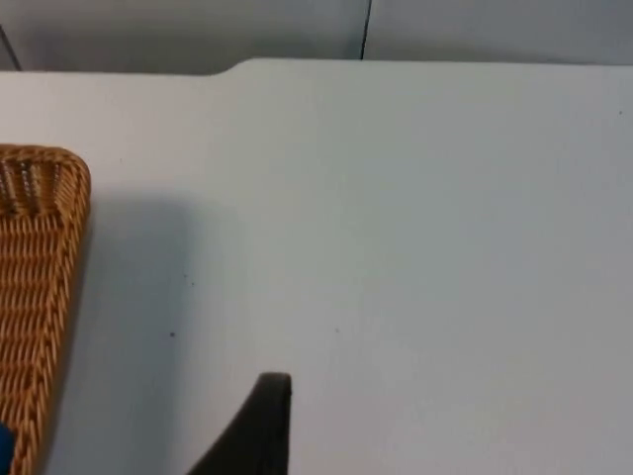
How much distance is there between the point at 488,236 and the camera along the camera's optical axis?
55.7 centimetres

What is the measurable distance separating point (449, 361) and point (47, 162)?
14.53 inches

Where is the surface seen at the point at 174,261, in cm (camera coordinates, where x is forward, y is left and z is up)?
(52.8, 12.4, -0.6)

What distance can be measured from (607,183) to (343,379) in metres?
0.33

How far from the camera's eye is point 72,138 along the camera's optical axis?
0.59m

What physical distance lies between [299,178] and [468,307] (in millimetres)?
199

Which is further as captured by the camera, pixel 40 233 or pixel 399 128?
pixel 399 128

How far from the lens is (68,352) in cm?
48.3

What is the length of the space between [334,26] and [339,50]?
0.03 meters

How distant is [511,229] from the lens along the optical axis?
0.56m

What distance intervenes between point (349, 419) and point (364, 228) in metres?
0.18

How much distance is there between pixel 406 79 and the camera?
2.147 ft

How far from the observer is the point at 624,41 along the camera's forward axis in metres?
0.69

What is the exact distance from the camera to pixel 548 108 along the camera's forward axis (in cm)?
64.2

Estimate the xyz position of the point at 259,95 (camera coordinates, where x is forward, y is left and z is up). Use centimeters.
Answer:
(63.3, 5.9, 16.7)

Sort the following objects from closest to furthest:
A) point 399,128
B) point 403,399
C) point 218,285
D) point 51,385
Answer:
1. point 51,385
2. point 403,399
3. point 218,285
4. point 399,128

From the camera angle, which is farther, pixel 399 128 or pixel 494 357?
pixel 399 128

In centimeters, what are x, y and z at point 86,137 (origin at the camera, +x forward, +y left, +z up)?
(59.4, 22.4, 11.5)

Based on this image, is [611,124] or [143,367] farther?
[611,124]

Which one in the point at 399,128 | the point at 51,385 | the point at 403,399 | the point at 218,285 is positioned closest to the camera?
the point at 51,385

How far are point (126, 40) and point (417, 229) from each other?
40.0 cm

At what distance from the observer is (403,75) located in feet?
2.16

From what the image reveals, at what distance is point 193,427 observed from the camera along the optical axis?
458mm
